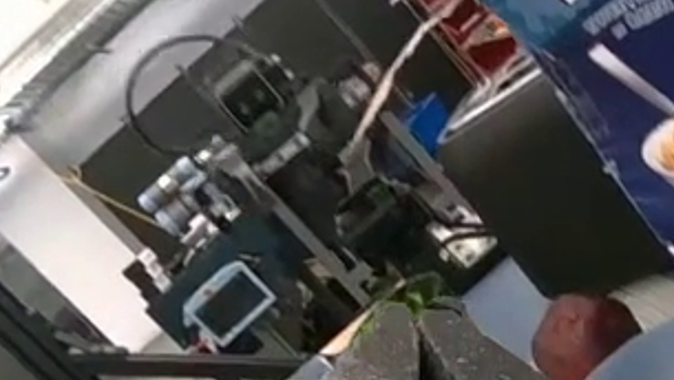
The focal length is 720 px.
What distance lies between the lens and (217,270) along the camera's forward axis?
2.417 meters

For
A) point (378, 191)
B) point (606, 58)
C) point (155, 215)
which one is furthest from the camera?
point (155, 215)

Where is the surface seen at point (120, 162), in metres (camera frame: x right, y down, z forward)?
(-1.149, -0.145, 3.796)

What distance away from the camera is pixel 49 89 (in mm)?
4335

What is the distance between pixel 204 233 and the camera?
7.926ft

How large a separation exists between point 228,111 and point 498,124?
0.798 ft

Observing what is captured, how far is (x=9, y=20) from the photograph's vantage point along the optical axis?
3995 millimetres

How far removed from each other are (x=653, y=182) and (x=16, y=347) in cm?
59.4

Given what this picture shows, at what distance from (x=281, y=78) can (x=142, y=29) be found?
12.965 feet

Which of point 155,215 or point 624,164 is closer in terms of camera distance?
point 624,164

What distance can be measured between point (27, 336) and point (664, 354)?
1.915 ft

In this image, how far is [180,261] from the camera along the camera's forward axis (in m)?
2.417

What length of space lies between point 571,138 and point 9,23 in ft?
13.610

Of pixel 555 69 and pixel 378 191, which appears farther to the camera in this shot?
pixel 378 191

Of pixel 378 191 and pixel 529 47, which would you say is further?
pixel 378 191

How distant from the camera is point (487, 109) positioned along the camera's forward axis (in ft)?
1.675

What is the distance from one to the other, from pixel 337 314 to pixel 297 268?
1.155 feet

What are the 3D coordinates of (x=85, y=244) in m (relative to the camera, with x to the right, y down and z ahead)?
(-1.422, 0.306, 4.023)

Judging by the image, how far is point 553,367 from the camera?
16.10 inches

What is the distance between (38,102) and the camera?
4.343 m

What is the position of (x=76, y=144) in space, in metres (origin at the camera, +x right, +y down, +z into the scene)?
(-1.574, -0.272, 4.316)

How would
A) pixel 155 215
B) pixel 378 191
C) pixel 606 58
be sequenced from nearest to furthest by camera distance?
1. pixel 606 58
2. pixel 378 191
3. pixel 155 215

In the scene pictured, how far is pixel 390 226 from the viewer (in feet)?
2.385
